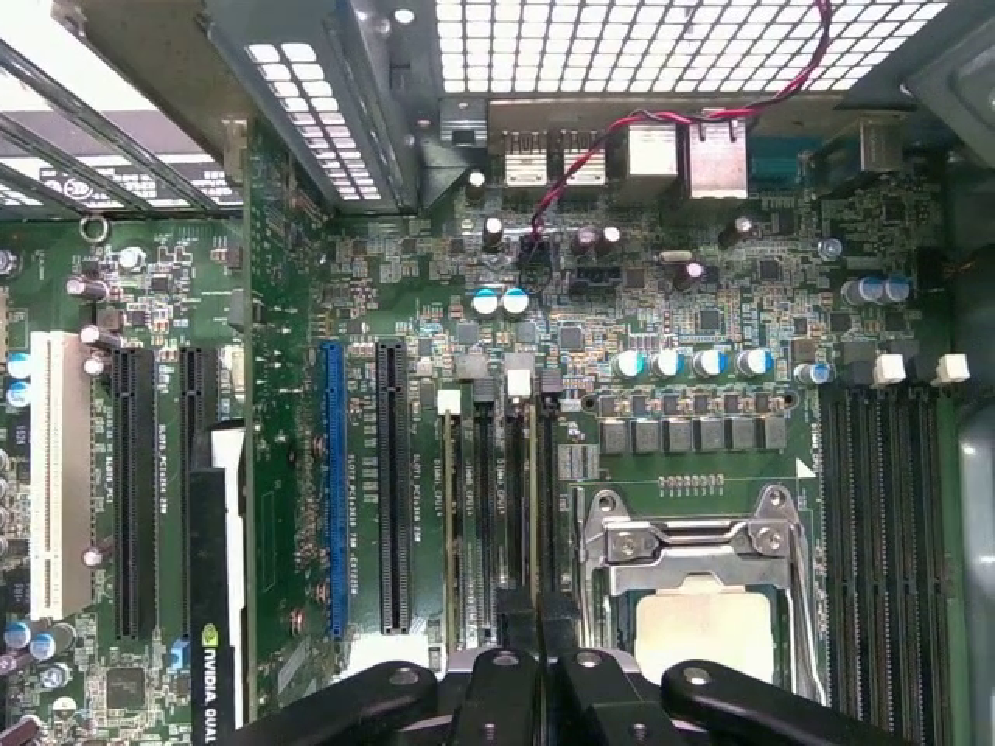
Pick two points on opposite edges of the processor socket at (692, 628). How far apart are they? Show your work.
Real span: about 4.3 cm
Edge pixels: (636, 629), (771, 628)
Span in the image = sqrt((771 - 636)^2 + (629 - 628)^2) = 135 px
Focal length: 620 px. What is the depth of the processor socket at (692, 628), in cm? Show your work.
Depth = focal length * real span / span in the image = 620 * 4.3 / 135 = 19.7 cm
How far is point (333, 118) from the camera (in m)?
0.13
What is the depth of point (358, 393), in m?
0.20
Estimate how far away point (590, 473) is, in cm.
19.9
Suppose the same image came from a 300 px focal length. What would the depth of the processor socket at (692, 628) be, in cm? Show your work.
Depth = focal length * real span / span in the image = 300 * 4.3 / 135 = 9.6 cm
